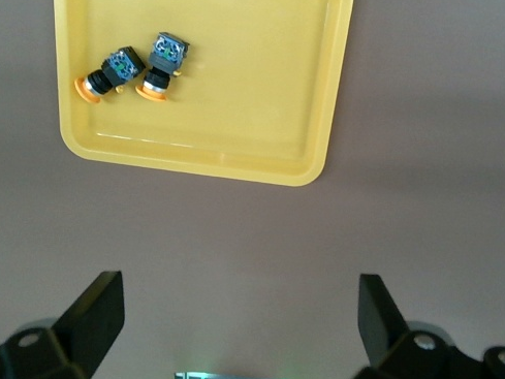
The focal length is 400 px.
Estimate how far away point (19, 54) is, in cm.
49.8
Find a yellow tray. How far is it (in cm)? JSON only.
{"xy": [263, 21], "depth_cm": 47.3}
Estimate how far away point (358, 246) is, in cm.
56.2
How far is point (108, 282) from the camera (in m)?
0.137
